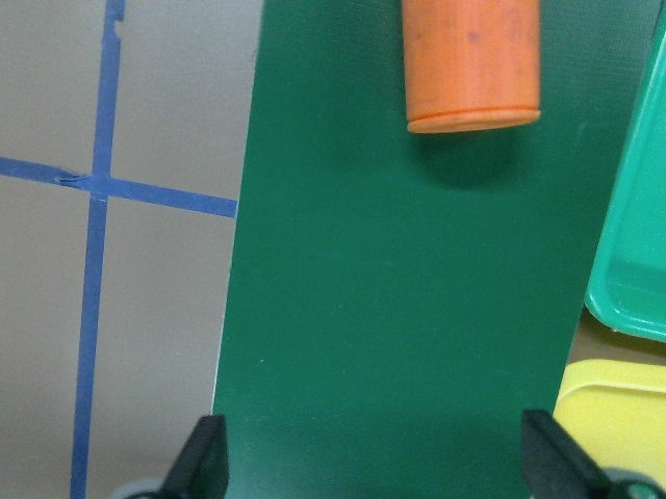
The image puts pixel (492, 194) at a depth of twenty centimetres.
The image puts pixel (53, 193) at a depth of twenty-seven centimetres.
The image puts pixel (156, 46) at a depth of twenty-six centimetres.
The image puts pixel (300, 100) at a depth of nineteen centimetres.
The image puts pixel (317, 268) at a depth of twenty centimetres.
